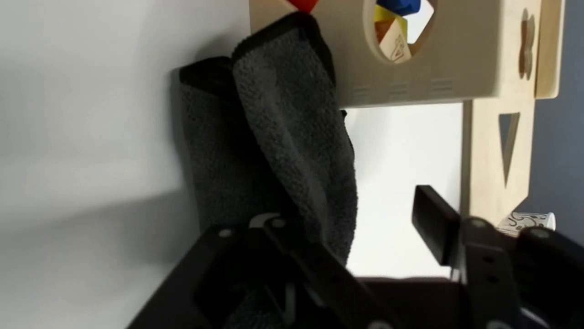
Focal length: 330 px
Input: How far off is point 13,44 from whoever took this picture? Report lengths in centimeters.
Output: 13.0
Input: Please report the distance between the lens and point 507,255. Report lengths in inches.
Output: 3.8
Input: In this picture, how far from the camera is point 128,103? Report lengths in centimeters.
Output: 16.2
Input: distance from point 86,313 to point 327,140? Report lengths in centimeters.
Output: 14.0
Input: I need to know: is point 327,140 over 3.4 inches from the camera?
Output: Yes.
